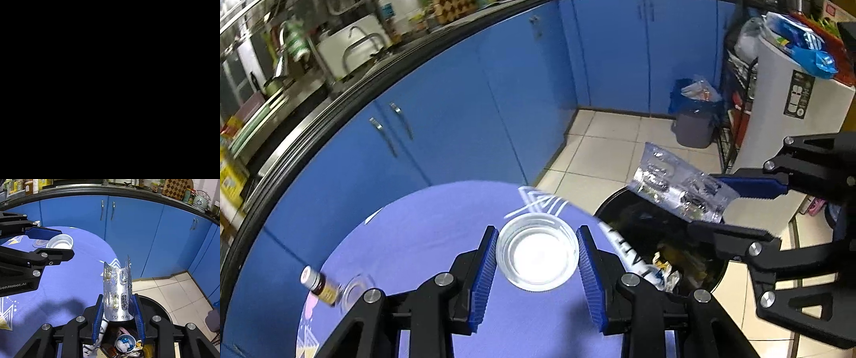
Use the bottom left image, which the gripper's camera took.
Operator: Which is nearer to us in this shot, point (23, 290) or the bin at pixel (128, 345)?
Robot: point (23, 290)
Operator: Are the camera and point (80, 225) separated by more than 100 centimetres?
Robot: No.
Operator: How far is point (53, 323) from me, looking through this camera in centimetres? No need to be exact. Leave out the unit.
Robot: 20
